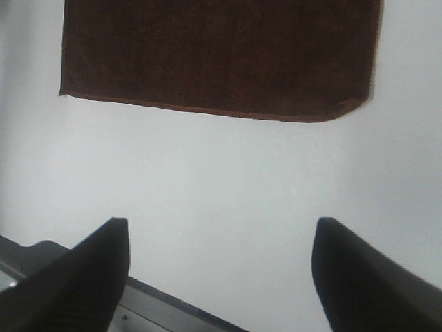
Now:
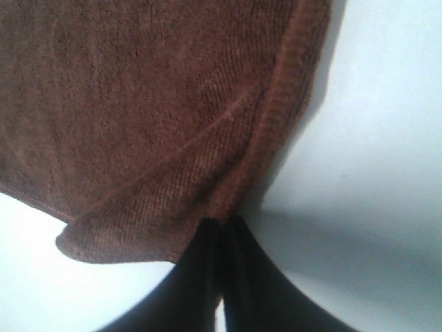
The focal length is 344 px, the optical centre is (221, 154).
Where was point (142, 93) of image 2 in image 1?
[264, 21]
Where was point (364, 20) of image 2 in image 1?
out of view
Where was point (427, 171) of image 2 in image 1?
[405, 33]
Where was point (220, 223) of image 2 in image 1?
on the gripper
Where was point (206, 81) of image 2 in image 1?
[307, 9]
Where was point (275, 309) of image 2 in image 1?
on the gripper
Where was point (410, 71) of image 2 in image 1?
out of view
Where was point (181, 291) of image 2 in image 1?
on the gripper
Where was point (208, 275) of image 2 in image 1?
on the gripper
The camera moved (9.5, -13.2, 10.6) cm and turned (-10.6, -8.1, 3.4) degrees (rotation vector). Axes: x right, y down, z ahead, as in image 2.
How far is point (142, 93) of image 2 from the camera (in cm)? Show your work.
In image 1: (264, 21)
Lens distortion: small
Corrected for the turn = (264, 21) rotated by (10.6, 8.1, -3.4) degrees = (310, -68)
Shift in x = 310 - 142 = 168 px
Pixels from centre = 310 - 221 = 89 px
Depth = (focal length * move right - pixels from centre * move ahead) / shift = (344 * 9.5 - 89 * 10.6) / 168 = (3268 - 943.4) / 168 = 2324.6 / 168 = 13.8 cm
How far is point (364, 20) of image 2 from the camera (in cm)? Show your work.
In image 1: out of view, so can't triangulate
Depth by eye: about 8.7 cm
